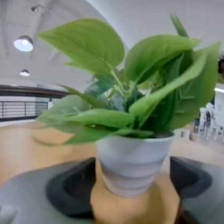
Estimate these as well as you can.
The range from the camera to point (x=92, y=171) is 69 millimetres.
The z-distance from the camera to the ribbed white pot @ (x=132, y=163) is 63 millimetres.
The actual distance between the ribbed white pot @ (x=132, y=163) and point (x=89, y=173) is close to 41 millimetres.
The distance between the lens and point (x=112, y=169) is 75 millimetres.
